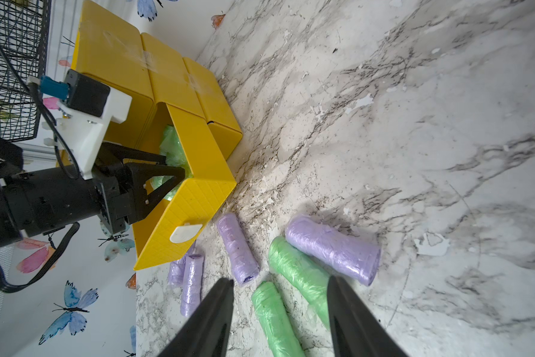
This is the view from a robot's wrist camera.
Relative to the purple roll near (x=348, y=253), is steering to the right a move toward or away from it?
=> Toward
If the purple roll near (x=348, y=253) gets towed away from the middle of the image, which side goes first, left or right?
=> Right
If the photo were read like a map with north at the top, which of the green roll near (x=284, y=345) or the purple roll near (x=348, y=253) would be further north?
=> The purple roll
